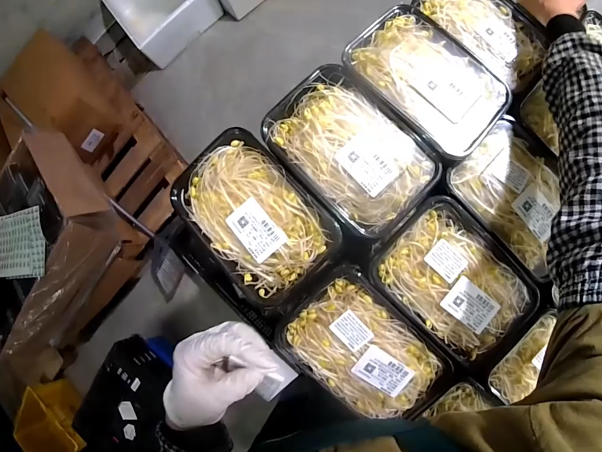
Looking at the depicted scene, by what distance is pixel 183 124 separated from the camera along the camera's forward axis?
5.282 ft

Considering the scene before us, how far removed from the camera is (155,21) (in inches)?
54.84

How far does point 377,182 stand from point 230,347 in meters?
0.219

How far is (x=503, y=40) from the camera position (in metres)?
0.354

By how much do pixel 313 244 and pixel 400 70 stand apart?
21.4cm

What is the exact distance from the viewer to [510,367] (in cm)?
34.4

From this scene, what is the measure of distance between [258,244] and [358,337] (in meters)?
0.144

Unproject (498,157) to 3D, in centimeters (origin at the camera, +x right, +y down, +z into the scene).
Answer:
(22.1, -7.6, 36.1)

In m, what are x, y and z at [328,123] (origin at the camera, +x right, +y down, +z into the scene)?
(0.028, -0.110, 0.379)

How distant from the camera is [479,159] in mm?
371

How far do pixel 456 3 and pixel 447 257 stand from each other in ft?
1.057

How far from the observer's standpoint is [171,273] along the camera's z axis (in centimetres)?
133.9

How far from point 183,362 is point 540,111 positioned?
0.466 meters

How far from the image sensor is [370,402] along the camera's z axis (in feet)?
1.238

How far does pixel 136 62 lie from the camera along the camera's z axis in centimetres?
163.5

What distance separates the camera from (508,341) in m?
0.348

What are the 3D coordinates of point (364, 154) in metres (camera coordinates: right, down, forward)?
(0.065, -0.075, 0.371)

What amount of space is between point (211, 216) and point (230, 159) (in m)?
0.068
